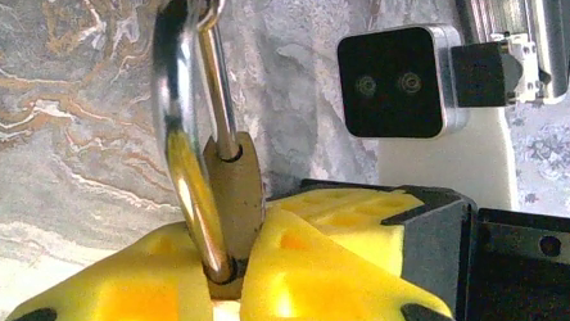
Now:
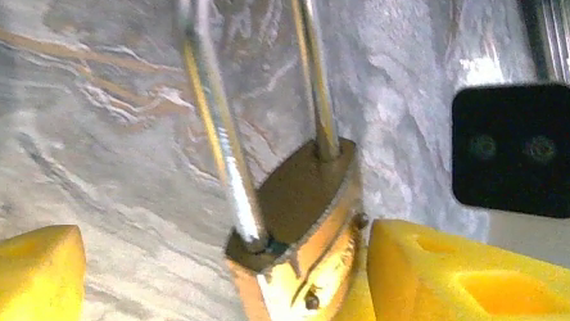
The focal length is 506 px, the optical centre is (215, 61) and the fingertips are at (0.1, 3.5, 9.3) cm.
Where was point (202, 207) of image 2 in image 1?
[88, 214]
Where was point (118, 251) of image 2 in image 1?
out of view
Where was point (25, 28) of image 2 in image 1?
out of view
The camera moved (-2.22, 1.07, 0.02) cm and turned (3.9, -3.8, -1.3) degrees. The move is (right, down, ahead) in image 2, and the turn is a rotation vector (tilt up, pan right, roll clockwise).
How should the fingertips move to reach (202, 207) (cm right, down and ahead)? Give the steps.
Match in image 1: (88, 214)
Lens distortion: small
With the camera's turn undone = (88, 214) rotated by (-3.9, 3.8, 1.3) degrees = (117, 247)
Parallax in x = 117 - 202 = -85 px
Pixels from centre = 117 - 215 = -98 px
Depth = (focal length * move right - pixels from centre * move ahead) / parallax = (506 * (-2.22) - (-98) * 0.02) / (-85) = (-1123.32 - (-1.96)) / (-85) = -1121.36 / (-85) = 13.2 cm
Right of the camera = (x - centre x) * depth / focal length = (202 - 215) * 13.2 / 506 = -0.3 cm
Down from the camera = (y - centre y) * depth / focal length = (207 - 61) * 13.2 / 506 = 3.8 cm
Offset = (right, down, depth) - fingertips = (-0.3, 3.8, 13.2) - (0.1, 3.5, 9.3) = (-0.4, 0.3, 3.9) cm
If I closed now, would that point be between the fingertips? no
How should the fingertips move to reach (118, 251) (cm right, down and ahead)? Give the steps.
Match in image 1: out of view, so can't triangulate
Depth by eye: about 11.3 cm
Right of the camera = (x - centre x) * depth / focal length = (118 - 215) * 11.3 / 506 = -2.2 cm
Down from the camera = (y - centre y) * depth / focal length = (251 - 61) * 11.3 / 506 = 4.2 cm
Offset = (right, down, depth) - fingertips = (-2.2, 4.2, 11.3) - (0.1, 3.5, 9.3) = (-2.3, 0.7, 2.0) cm
If I closed now, would that point be between the fingertips? maybe
